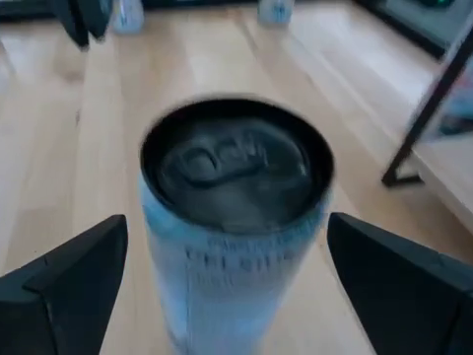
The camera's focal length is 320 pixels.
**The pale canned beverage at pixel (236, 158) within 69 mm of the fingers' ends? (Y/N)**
Y.

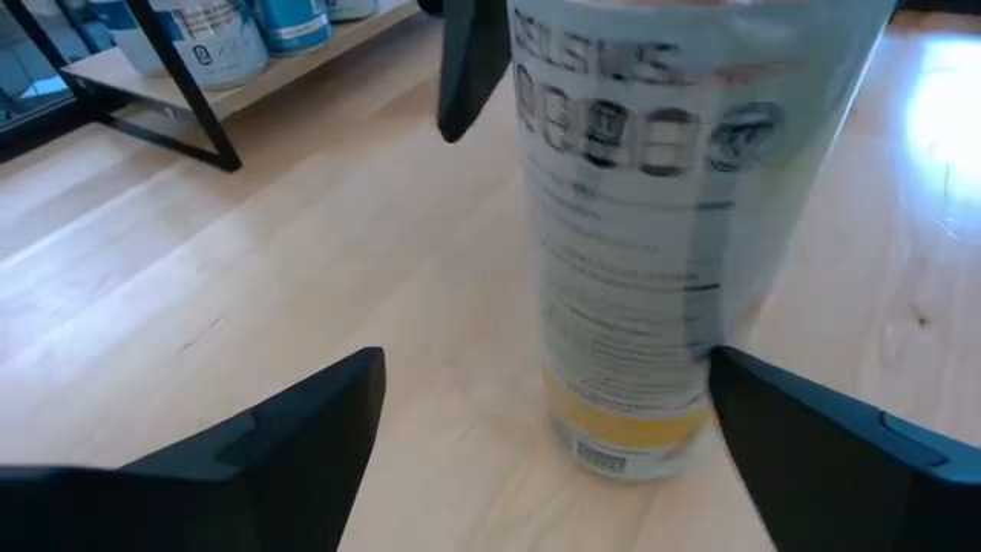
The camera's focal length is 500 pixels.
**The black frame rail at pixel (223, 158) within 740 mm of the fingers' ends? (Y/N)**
Y.

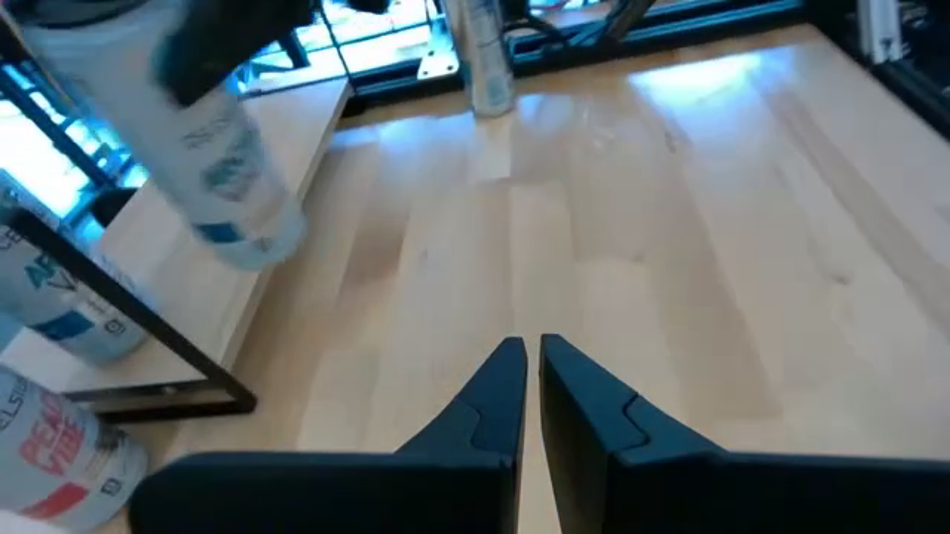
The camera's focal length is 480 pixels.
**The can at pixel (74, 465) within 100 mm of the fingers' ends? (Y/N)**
N.

